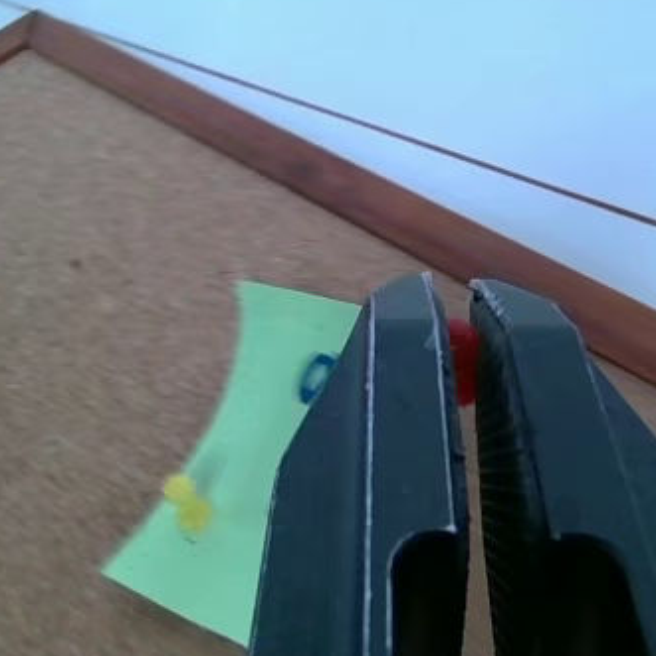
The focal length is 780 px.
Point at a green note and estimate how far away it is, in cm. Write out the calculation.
Location: (203, 577)
Edges: (174, 611), (281, 290)
Size in pixels = √((281 - 174)² + (611 - 290)²) = 338 px
Actual size ≈ 7.4 cm
Distance = focal length × actual size / size in pixels = 780 × 7.4 / 338 = 17.1 cm
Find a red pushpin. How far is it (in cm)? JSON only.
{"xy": [468, 335], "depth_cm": 9.0}
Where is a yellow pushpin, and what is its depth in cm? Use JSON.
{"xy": [195, 510], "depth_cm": 16.9}
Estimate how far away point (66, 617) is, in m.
0.159
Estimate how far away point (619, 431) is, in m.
0.067
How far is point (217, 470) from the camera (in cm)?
17.5
